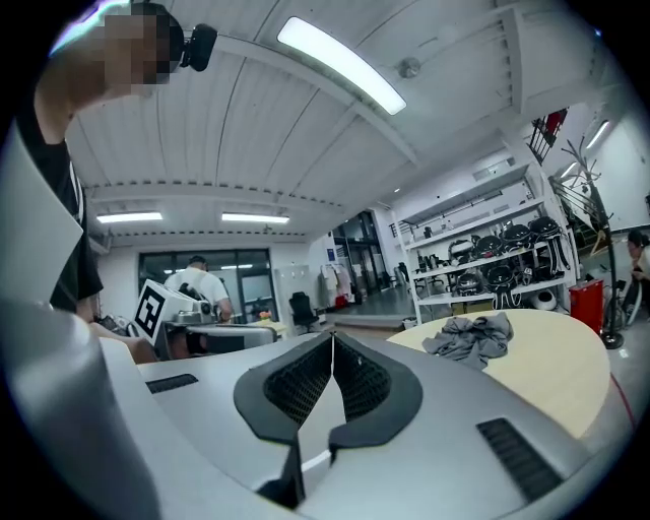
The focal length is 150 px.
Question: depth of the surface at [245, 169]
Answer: about 179.4 centimeters

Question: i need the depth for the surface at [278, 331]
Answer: about 166.6 centimeters

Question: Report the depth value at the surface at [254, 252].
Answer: about 423.6 centimeters

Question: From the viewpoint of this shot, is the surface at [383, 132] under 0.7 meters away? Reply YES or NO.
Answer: NO

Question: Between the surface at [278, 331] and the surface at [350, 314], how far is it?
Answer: about 250.9 centimeters

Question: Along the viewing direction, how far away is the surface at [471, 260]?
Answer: about 140.8 centimeters

